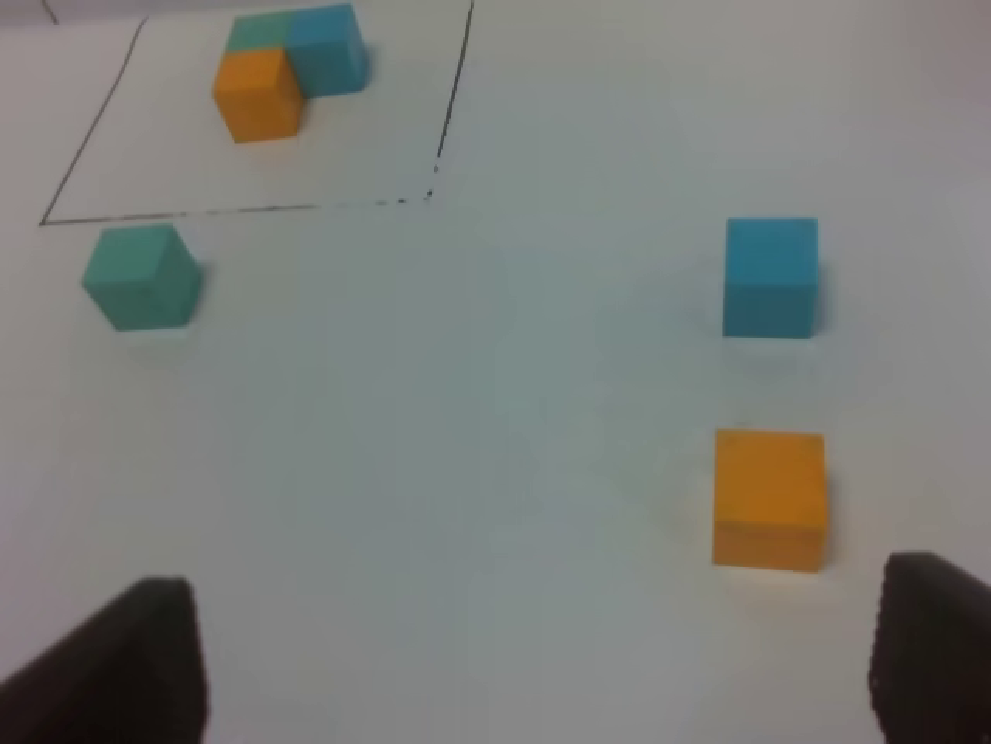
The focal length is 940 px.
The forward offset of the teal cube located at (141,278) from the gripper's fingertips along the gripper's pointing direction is 36 cm.
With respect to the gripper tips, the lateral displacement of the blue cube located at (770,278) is 13 cm right.
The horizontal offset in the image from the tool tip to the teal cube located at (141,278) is 17 cm left.
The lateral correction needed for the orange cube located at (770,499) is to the right.
